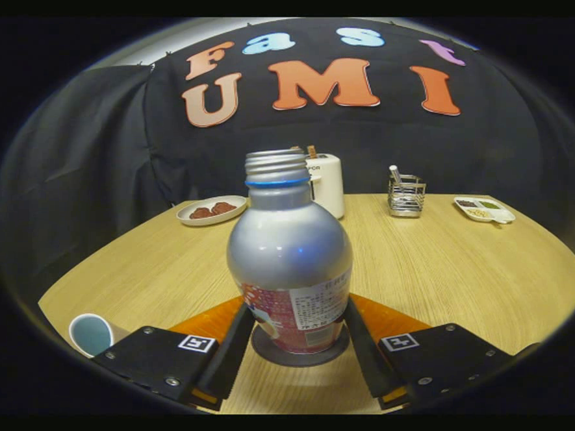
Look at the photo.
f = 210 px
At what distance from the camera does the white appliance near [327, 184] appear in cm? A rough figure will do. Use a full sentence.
Along the camera's viewing axis, the white appliance near [327, 184] is 51 centimetres out.
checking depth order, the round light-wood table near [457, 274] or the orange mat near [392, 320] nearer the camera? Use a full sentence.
Looking at the round light-wood table near [457, 274] and the orange mat near [392, 320], what sits nearer the lens is the orange mat.
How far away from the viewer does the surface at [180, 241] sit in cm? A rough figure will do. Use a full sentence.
The picture puts the surface at [180, 241] at a depth of 49 centimetres.
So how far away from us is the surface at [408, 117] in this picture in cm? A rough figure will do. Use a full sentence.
Measured from the camera, the surface at [408, 117] is 60 centimetres away.
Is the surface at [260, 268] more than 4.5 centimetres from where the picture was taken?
yes
